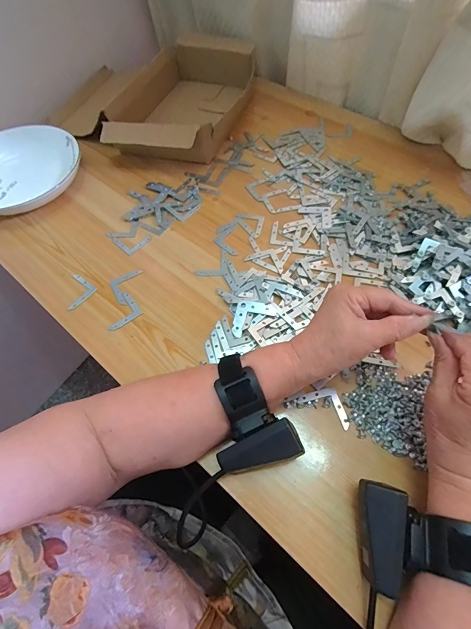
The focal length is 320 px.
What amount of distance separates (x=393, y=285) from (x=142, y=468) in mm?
344

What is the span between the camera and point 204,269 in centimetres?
41.1

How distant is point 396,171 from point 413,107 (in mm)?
98

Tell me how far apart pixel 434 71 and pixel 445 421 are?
19.81 inches

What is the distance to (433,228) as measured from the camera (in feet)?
1.318

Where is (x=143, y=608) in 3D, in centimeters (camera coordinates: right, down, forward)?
(-5.0, 16.0, 17.1)

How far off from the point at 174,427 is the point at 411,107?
581mm

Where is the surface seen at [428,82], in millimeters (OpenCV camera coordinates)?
(287, -344, 468)

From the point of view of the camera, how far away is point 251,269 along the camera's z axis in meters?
0.408

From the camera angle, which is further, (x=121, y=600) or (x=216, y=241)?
(x=216, y=241)

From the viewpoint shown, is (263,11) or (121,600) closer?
(121,600)

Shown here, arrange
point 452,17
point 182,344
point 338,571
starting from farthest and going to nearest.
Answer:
point 452,17 → point 182,344 → point 338,571

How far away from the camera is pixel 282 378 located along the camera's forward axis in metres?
0.267

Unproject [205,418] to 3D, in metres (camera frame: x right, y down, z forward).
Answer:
(-0.025, 0.086, 0.263)

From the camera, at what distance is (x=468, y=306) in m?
0.353

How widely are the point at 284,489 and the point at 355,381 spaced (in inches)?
5.00

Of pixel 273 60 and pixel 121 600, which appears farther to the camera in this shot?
pixel 273 60

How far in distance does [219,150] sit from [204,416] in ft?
1.573

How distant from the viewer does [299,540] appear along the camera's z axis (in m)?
0.267

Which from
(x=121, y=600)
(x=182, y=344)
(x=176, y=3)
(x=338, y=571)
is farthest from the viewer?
(x=176, y=3)

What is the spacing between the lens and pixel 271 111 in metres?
0.621

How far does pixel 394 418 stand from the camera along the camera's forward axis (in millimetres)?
306

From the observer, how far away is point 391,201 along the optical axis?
462mm
